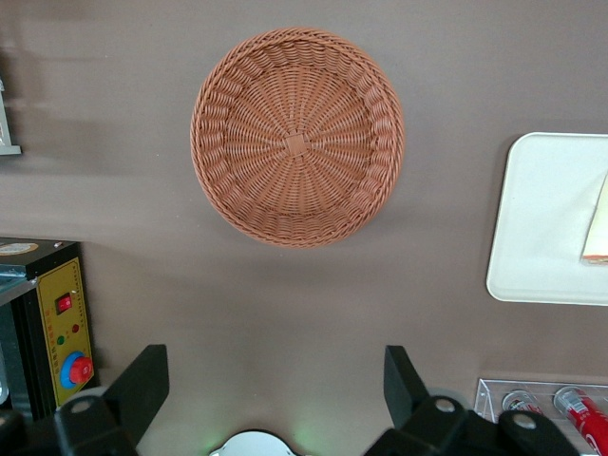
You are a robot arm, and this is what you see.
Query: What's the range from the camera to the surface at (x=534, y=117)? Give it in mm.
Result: In camera coordinates, the surface at (x=534, y=117) has a depth of 529 millimetres.
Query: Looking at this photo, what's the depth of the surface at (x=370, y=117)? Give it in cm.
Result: The distance from the camera to the surface at (x=370, y=117) is 52.5 centimetres.
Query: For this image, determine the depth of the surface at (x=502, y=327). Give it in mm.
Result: Along the camera's viewing axis, the surface at (x=502, y=327) is 620 millimetres out.
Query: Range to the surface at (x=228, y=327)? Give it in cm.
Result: From the lens, the surface at (x=228, y=327) is about 64.6 centimetres away.
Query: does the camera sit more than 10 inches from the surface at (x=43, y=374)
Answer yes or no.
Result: Yes
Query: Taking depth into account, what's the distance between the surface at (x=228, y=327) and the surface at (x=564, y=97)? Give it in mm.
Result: The direct distance between the surface at (x=228, y=327) and the surface at (x=564, y=97) works out to 631 millimetres.
